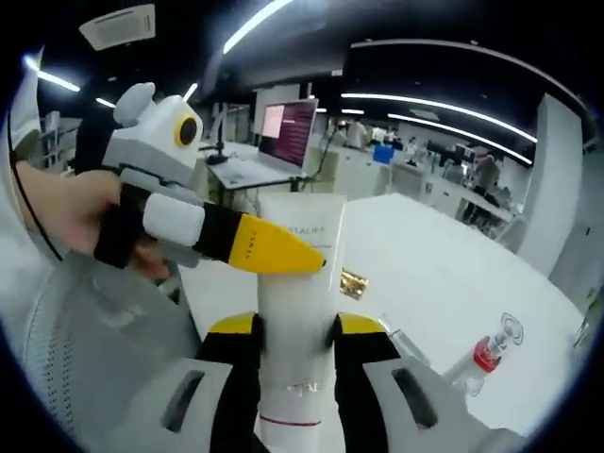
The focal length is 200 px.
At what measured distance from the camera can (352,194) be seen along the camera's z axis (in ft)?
9.459

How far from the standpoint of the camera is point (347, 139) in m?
4.407

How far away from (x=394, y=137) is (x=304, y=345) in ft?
18.378

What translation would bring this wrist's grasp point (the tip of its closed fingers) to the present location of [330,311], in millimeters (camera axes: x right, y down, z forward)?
(7, -7, -21)

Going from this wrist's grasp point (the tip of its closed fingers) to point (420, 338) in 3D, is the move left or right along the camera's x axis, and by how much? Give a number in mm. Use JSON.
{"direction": "right", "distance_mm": 203}

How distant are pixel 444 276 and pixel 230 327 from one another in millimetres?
547

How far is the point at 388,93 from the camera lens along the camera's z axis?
12.050 ft

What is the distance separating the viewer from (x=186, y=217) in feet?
0.280

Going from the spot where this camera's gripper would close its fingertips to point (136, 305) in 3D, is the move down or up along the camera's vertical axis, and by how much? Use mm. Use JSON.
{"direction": "down", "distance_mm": 34}

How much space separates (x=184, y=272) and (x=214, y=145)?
1.206 metres

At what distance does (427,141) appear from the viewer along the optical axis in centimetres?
403.6

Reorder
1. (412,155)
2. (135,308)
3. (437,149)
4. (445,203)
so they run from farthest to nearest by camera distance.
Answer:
(412,155), (437,149), (445,203), (135,308)

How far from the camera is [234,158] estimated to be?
31.57 inches

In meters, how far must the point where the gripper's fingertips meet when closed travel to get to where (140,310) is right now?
0.201

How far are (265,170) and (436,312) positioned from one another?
632 mm

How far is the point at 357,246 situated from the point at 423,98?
477.2 cm

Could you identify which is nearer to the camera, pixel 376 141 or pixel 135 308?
pixel 135 308

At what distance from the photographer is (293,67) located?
18.36 inches

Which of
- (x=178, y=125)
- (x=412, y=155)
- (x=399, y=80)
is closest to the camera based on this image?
(x=178, y=125)

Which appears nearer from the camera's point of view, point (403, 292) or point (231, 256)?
point (231, 256)

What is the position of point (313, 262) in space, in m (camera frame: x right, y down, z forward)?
(0.007, 0.017, 0.097)

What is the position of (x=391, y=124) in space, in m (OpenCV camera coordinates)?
(2.437, -2.725, 4.364)

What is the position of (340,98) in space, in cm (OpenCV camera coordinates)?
(107.7, -334.5, 434.3)

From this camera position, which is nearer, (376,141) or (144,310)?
(144,310)

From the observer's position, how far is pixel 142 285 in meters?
0.194

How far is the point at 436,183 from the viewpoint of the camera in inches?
78.26

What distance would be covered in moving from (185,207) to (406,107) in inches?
223.51
